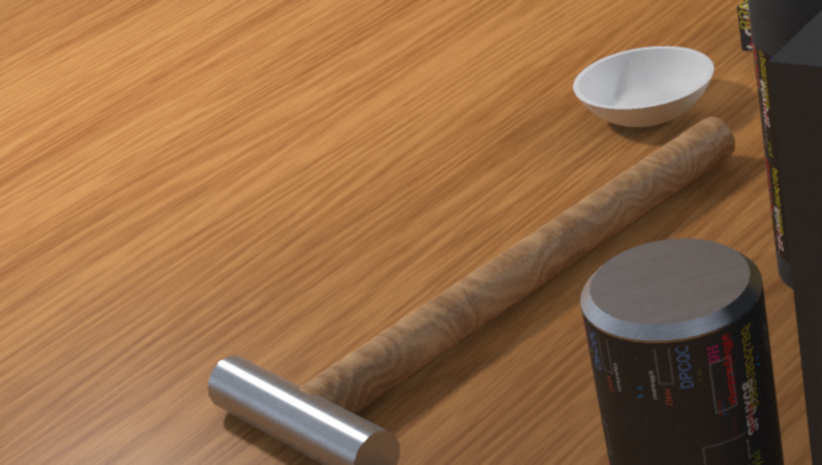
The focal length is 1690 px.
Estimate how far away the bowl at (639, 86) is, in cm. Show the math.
Physical size ≈ 8.0 cm
Edges: (573, 86), (706, 86)
Apparent size = 706 - 573 = 133 px
Distance = focal length · physical size / apparent size = 1690 · 8.0 / 133 = 101.7 cm
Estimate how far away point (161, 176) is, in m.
1.07
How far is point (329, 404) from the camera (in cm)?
76.3
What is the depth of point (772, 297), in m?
0.81
